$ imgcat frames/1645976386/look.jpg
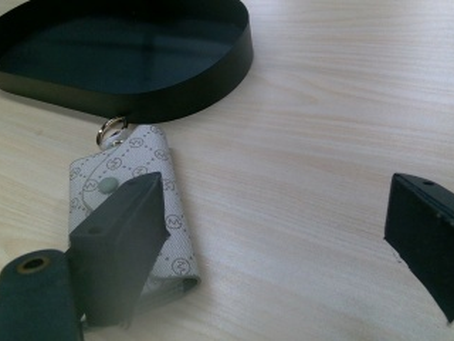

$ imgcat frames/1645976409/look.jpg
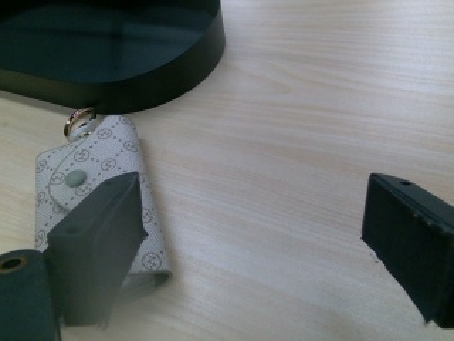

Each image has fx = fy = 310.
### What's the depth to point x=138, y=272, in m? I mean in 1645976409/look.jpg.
0.128 m.

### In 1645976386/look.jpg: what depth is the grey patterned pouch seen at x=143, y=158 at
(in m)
0.181 m.

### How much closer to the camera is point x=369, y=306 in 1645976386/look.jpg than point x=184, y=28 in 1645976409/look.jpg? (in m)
0.141 m.

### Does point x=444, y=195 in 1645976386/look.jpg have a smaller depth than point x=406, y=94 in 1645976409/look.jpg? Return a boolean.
True

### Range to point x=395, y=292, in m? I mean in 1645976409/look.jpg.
0.135 m.

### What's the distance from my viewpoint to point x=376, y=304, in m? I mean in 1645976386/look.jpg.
0.133 m.

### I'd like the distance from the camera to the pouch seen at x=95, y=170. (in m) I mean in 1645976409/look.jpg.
0.162 m.

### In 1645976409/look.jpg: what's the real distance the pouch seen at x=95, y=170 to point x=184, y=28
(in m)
0.172 m.

